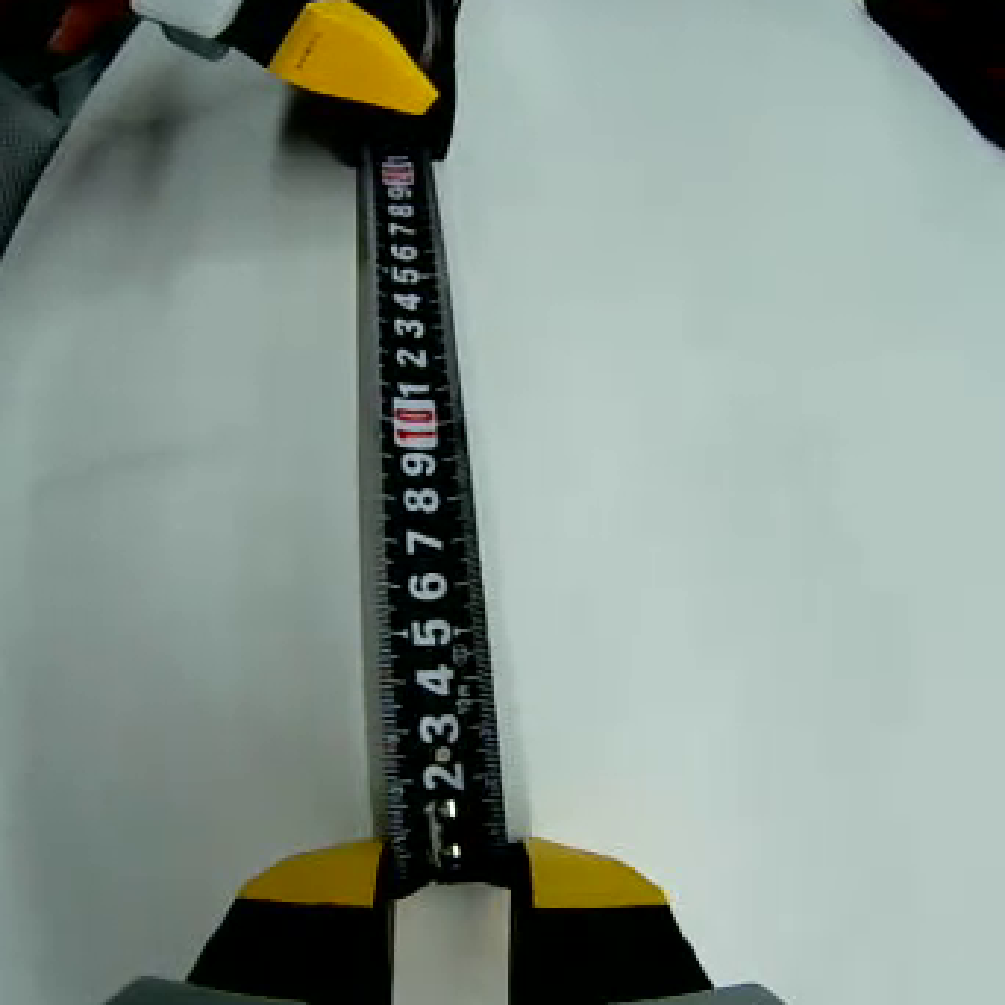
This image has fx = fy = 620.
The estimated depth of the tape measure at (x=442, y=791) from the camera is 4 in.
